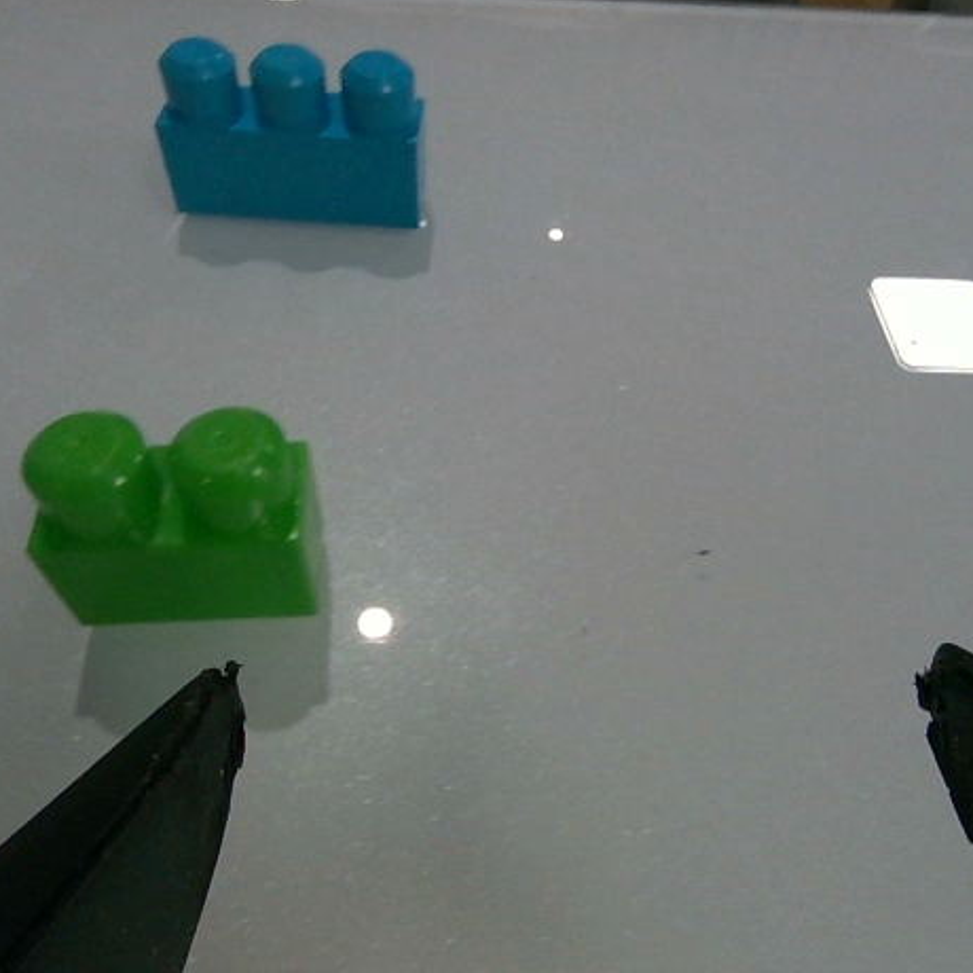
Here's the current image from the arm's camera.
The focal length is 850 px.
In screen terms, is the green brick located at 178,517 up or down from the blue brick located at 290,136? down
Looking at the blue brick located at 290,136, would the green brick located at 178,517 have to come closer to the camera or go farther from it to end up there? farther
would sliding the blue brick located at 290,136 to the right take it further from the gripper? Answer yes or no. No
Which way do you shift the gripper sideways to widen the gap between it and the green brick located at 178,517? right
